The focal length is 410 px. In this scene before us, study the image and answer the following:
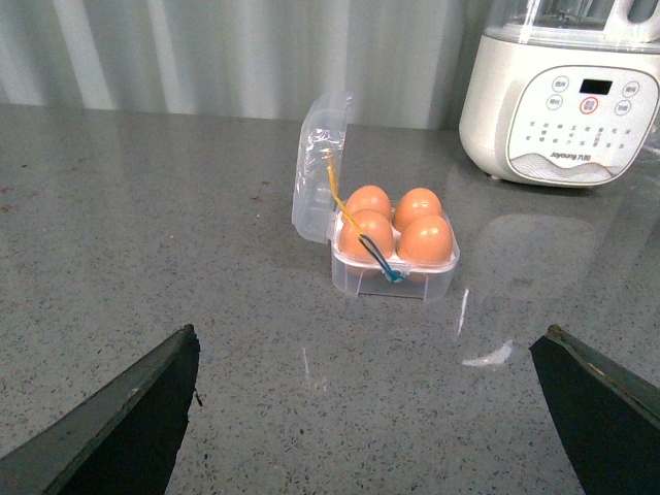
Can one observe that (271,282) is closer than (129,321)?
No

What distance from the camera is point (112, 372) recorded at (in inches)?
9.89

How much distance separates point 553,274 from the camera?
36.5 cm

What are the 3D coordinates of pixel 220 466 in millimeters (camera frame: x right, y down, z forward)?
(-55, 107, 205)

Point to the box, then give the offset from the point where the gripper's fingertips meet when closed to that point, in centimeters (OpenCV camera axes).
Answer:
[394, 270], offset (3.9, -0.9, 20.2)

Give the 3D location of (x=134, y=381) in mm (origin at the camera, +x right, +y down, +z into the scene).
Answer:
(-37, 24, 77)

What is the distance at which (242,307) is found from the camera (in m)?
0.31

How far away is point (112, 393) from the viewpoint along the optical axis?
0.07 meters

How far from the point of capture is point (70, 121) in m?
0.69

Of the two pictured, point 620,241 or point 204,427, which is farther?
point 620,241

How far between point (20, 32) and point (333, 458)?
2.836 ft

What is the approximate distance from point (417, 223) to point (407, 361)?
0.11 meters

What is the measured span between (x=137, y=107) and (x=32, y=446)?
2.680 feet

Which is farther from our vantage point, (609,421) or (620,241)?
(620,241)

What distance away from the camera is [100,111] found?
743mm

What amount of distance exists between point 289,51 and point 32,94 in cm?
48.5

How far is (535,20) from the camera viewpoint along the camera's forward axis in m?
0.47

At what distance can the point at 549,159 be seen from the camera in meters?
0.48
